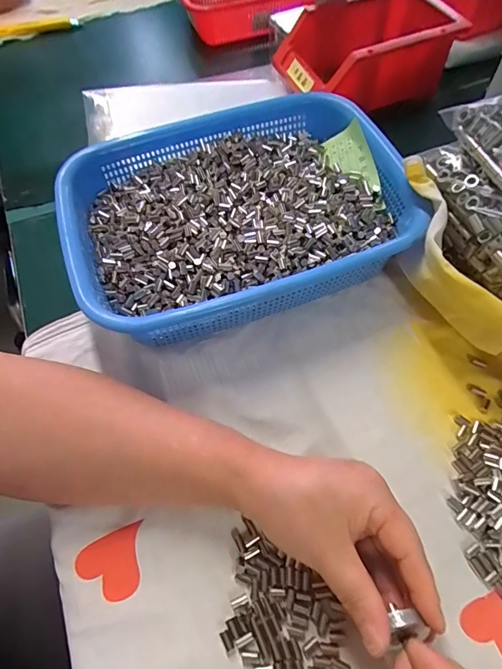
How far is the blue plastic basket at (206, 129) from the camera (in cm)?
36.2
